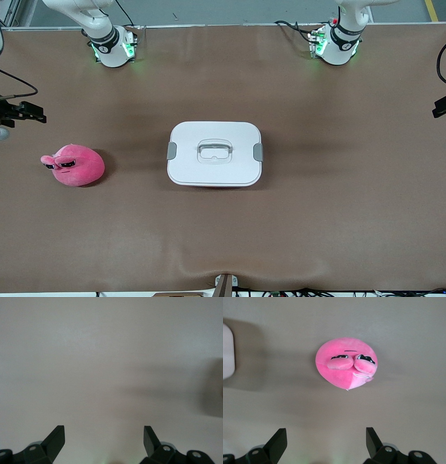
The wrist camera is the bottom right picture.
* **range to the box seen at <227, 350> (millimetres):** 447
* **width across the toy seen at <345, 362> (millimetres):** 170
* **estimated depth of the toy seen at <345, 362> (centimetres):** 29.8
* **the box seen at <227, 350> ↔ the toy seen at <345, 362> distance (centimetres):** 41.7
